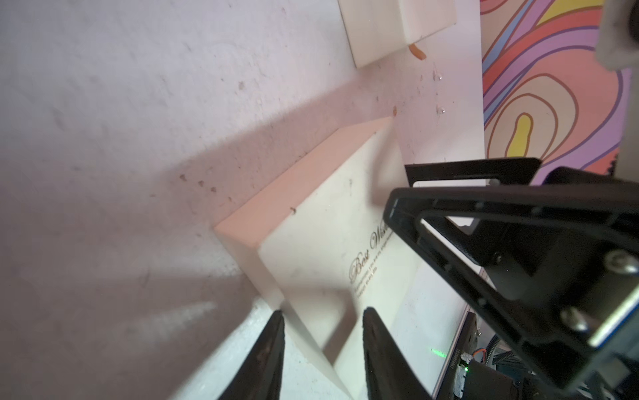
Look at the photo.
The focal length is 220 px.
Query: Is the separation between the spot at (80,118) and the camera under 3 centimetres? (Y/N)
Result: N
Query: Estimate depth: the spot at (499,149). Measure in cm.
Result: 45.0 centimetres
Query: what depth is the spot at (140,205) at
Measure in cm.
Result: 7.2 centimetres
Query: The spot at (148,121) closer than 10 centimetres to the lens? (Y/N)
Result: Y
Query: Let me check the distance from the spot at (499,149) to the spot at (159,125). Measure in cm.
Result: 56.2 centimetres
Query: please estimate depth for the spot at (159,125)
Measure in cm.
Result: 7.4 centimetres
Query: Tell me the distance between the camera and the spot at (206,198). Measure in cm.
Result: 8.6 centimetres
